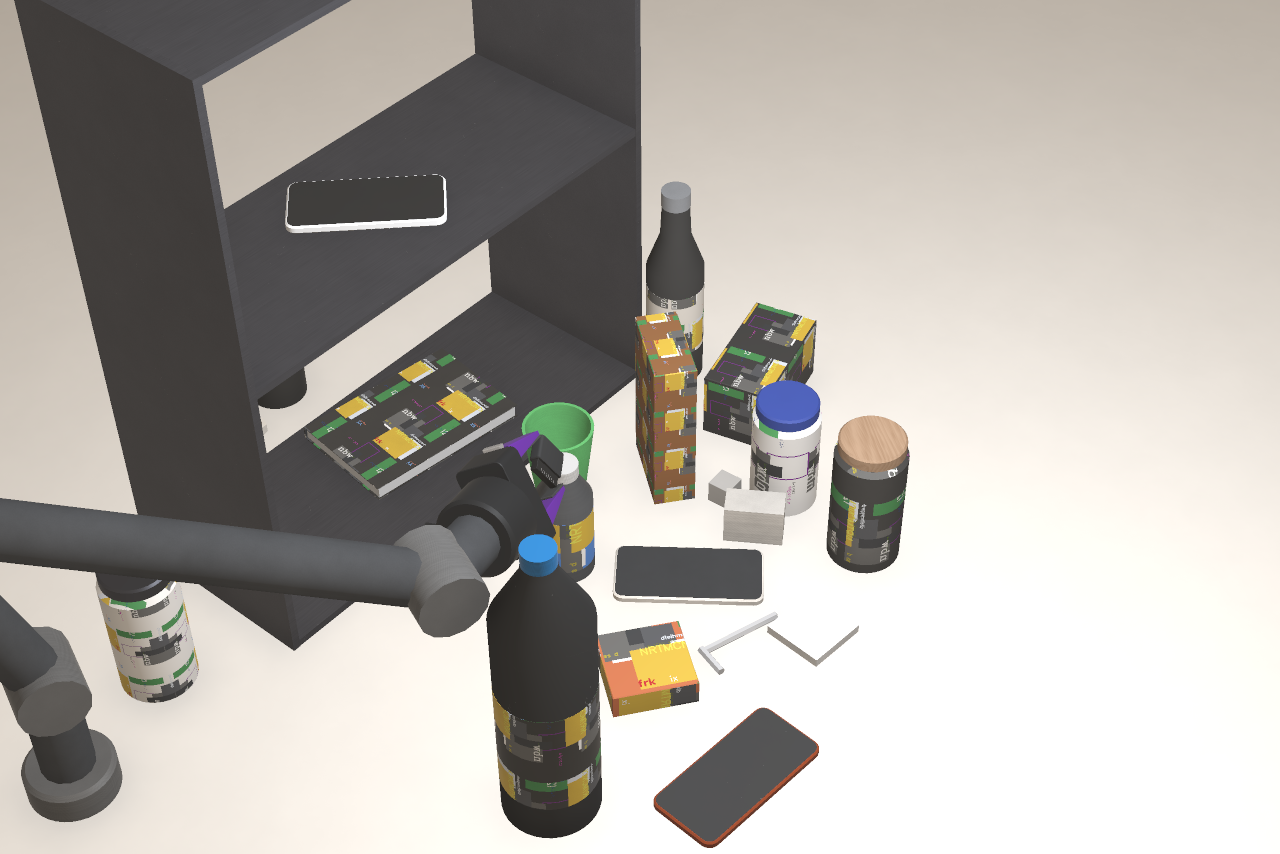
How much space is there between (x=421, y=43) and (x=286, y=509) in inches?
33.83

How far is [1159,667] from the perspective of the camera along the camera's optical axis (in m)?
1.908

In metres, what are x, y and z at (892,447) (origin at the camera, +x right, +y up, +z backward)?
(0.232, -0.019, -1.905)

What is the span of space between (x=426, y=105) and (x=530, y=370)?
1.063ft

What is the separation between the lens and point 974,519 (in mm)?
2048

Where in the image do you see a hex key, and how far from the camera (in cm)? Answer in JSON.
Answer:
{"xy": [731, 638], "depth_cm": 192.8}

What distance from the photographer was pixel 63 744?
1.740 m

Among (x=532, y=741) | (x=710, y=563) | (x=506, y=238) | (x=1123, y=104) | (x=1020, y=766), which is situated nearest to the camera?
(x=532, y=741)

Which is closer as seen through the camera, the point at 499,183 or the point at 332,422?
the point at 499,183

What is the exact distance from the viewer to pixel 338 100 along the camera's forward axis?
2.590m

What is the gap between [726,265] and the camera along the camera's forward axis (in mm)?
2344

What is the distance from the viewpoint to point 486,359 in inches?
87.23

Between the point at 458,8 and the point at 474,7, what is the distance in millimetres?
713

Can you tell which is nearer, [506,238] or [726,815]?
[726,815]

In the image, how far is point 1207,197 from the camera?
7.985ft

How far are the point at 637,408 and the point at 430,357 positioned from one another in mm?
252

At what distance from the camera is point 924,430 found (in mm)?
2143

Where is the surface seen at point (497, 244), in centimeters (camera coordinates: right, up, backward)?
(-15.4, 19.7, -224.4)
